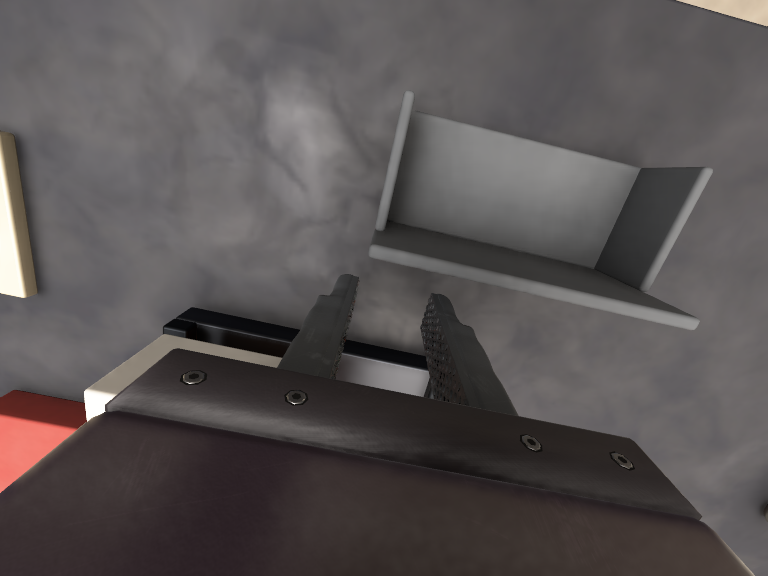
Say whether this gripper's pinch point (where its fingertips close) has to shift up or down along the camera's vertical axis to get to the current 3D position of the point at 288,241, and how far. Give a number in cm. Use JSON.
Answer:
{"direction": "up", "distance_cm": 3.8}

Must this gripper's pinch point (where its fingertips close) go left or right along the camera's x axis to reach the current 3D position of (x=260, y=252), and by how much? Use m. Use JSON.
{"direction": "left", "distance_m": 0.082}

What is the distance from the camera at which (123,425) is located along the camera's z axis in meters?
0.05

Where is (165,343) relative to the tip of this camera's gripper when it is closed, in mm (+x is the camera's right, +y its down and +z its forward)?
(-117, 20, -19)

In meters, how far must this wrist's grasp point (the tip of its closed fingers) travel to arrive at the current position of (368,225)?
0.05

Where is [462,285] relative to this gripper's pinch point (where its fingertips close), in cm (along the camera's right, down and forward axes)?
(4.7, -1.1, 2.3)

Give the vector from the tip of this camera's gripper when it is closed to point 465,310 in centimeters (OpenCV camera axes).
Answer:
(5.0, 0.6, 2.8)

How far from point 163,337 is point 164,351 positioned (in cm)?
1.4

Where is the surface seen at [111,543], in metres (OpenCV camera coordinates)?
(-0.031, 0.029, 0.037)

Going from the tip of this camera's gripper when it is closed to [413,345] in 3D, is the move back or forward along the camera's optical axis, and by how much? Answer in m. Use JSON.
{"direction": "forward", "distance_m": 0.038}

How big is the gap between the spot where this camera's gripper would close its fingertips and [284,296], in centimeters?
7.5

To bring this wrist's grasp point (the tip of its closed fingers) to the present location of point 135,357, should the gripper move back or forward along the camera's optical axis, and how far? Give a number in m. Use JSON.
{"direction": "back", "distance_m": 0.033}

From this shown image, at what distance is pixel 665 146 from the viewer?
178 mm

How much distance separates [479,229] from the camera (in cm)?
19.0

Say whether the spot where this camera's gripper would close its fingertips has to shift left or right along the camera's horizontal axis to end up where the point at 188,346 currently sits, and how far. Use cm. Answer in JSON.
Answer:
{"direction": "left", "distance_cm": 10.6}

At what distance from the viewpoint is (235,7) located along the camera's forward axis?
0.529 feet

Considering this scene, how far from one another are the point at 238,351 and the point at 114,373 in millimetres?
51

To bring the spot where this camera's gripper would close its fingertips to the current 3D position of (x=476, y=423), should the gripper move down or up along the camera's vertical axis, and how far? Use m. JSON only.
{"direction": "down", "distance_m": 0.021}

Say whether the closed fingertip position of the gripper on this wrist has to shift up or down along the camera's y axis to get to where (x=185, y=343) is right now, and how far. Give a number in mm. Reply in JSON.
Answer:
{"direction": "down", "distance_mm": 20}

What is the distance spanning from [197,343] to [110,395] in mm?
46
